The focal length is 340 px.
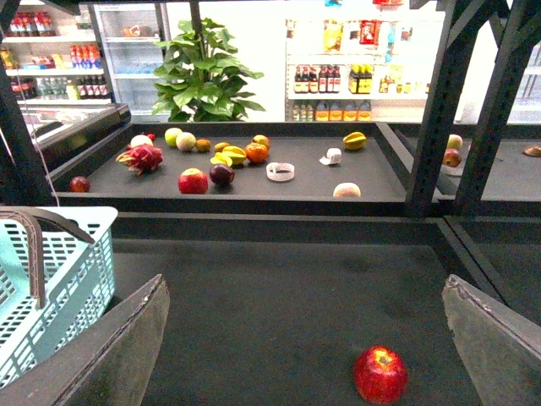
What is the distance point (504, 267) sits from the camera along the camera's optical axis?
0.751 meters

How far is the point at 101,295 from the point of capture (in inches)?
24.44

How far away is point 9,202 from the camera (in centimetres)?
85.0

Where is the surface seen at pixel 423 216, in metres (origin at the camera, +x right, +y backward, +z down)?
(0.387, -0.852, 0.023)

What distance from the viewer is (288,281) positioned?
2.417 ft

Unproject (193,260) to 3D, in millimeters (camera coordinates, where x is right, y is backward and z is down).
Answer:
(-184, -805, 127)

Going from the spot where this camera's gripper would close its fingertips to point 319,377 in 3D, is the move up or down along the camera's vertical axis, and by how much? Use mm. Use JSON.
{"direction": "down", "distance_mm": 249}

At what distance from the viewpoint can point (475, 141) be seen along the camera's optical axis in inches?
30.88

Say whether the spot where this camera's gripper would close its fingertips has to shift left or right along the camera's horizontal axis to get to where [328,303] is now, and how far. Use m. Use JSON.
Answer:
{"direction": "right", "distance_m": 0.108}

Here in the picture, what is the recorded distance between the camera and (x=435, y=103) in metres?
0.712

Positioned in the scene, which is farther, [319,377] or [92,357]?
[319,377]

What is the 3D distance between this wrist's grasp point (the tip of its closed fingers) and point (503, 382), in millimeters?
54

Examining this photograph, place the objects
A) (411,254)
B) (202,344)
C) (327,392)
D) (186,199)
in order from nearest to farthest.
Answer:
(327,392) → (202,344) → (411,254) → (186,199)

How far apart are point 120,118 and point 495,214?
1.603 metres

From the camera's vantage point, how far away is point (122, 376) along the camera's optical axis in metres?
0.074

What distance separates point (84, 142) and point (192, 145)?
0.427 meters

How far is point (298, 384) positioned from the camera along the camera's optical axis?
0.525 meters

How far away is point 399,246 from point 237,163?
708mm

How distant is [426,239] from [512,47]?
17.49 inches

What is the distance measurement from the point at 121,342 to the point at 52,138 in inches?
54.28

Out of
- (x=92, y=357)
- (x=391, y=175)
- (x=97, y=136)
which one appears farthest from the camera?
(x=97, y=136)

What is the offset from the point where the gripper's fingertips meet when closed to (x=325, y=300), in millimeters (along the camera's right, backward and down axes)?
(104, -583, 168)

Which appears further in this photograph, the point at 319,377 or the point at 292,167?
the point at 292,167

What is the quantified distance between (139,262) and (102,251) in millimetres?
191

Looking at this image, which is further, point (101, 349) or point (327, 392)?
point (327, 392)

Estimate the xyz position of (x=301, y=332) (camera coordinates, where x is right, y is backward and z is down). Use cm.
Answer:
(5.6, -61.3, 22.9)

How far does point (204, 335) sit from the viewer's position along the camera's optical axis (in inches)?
24.22
